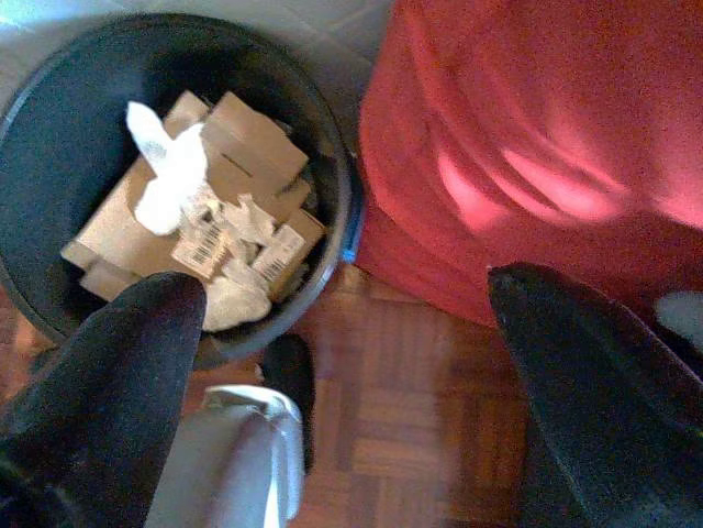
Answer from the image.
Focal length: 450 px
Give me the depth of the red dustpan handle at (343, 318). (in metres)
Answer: Not visible.
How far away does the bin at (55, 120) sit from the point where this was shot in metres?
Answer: Approx. 0.383 metres.
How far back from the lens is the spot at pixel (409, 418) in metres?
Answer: Approx. 0.617 metres.
